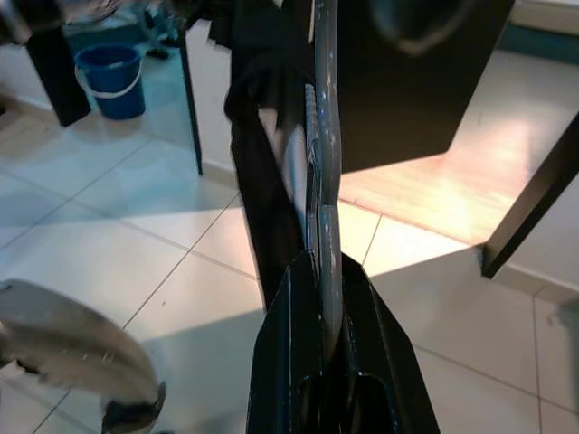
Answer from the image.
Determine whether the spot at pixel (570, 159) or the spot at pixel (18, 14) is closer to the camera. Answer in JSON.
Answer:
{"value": "spot at pixel (18, 14)"}
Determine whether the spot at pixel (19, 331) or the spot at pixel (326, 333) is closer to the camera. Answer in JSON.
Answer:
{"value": "spot at pixel (326, 333)"}
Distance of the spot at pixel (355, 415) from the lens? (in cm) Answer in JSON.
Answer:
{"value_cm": 7.1}
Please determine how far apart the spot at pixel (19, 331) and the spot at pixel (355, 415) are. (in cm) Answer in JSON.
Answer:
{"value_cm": 41.3}
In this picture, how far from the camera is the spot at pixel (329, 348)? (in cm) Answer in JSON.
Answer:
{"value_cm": 6.9}
